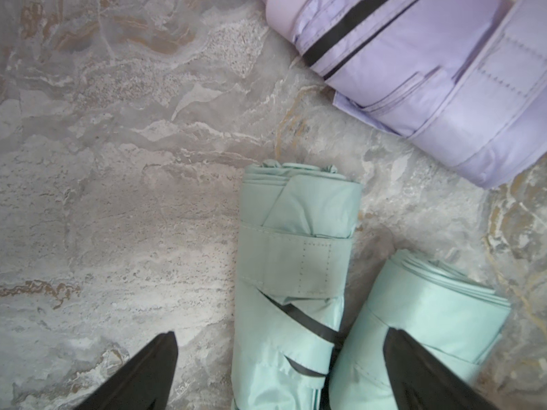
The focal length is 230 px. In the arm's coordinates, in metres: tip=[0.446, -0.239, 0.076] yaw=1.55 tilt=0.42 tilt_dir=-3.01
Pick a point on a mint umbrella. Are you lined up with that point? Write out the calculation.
Mint umbrella: at (292, 269)
Going straight down, the gripper lands at: (284, 309)
Offset right in the picture ≈ 0.005 m
Offset up in the picture ≈ 0.021 m
Picture right, in the arm's axes = (cos(yaw), sin(yaw)) = (cos(1.55), sin(1.55)) = (0.021, 1.000)
Picture up, in the arm's axes = (-sin(yaw), cos(yaw)) = (-1.000, 0.021)
Move = offset right × picture right + offset up × picture up = 0.005 × (0.021, 1.000) + 0.021 × (-1.000, 0.021) = (-0.021, 0.005) m
Target = tip + move = (0.446, -0.239) + (-0.021, 0.005) = (0.425, -0.234) m
Length of the move = √((-0.021)² + 0.005²) = 0.022 m
Lined up (within 0.02 m)? 0.022 ≥ 0.02, so no
